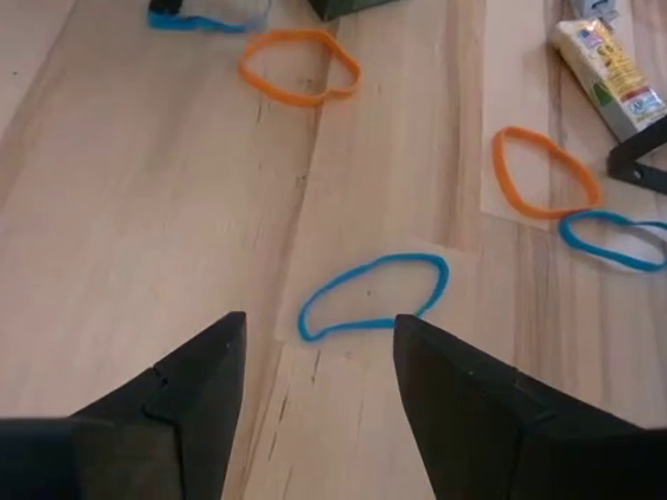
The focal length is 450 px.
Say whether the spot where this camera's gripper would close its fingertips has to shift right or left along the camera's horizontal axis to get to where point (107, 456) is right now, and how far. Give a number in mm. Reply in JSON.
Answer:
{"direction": "left", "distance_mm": 19}

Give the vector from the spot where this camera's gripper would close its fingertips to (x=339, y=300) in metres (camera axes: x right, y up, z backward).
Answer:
(0.003, -0.004, -0.095)

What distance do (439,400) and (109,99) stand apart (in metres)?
0.204

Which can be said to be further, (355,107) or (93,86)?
(355,107)

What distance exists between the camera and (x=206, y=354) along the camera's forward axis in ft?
0.252

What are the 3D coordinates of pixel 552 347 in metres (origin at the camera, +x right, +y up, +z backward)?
(0.105, -0.047, -0.228)

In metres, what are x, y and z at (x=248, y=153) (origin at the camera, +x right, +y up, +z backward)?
(-0.042, 0.047, -0.218)

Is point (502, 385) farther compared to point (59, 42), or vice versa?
point (59, 42)

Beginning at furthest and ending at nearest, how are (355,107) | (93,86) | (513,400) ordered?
(355,107) → (93,86) → (513,400)

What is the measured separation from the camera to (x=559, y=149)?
273mm

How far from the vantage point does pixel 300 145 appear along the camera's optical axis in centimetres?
22.8

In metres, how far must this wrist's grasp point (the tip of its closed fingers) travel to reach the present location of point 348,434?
0.095

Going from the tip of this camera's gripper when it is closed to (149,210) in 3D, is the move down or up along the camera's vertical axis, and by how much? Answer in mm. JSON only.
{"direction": "up", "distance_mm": 37}

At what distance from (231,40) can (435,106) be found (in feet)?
0.392

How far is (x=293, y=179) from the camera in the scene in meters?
0.220

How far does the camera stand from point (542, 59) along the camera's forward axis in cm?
30.2

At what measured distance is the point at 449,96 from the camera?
268 millimetres

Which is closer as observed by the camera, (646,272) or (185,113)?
(185,113)

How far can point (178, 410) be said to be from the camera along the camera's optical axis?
0.191 feet

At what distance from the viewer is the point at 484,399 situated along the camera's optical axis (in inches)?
2.73

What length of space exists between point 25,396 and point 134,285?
0.057m

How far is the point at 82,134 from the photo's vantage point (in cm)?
19.7

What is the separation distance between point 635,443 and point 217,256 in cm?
17.1

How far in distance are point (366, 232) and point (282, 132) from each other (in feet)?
0.217

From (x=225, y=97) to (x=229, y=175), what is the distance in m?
0.045

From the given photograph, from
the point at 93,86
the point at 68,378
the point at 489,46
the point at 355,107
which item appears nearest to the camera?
the point at 68,378

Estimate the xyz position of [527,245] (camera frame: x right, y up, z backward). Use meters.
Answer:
(0.100, 0.003, -0.246)
